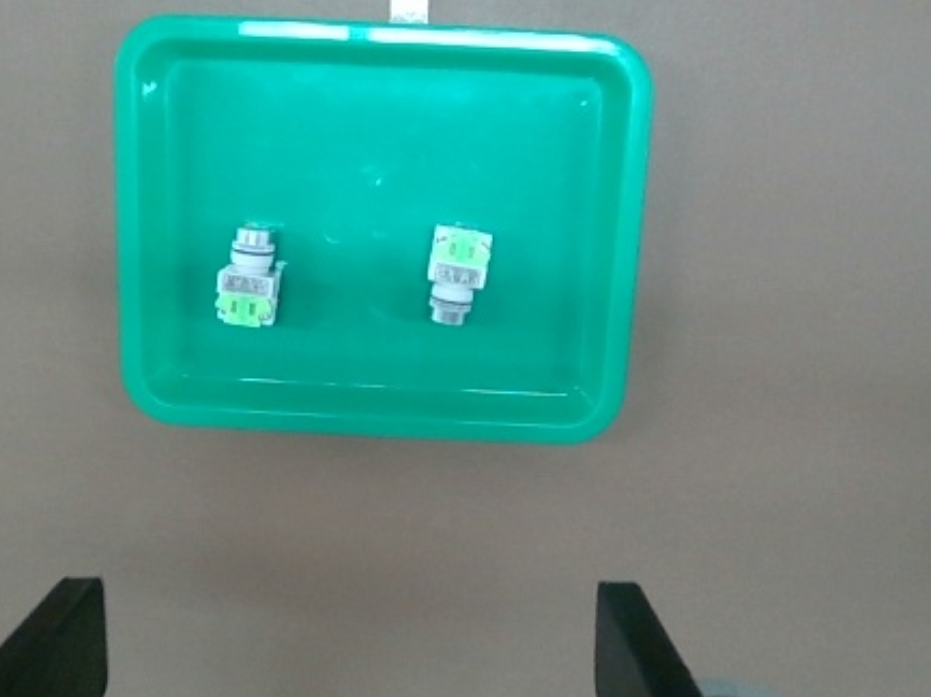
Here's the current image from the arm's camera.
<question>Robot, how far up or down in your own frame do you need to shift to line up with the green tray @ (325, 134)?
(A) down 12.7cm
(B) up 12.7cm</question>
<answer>(B)</answer>
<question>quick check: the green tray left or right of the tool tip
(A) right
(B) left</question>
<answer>(B)</answer>
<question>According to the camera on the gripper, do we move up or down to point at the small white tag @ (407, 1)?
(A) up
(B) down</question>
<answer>(A)</answer>
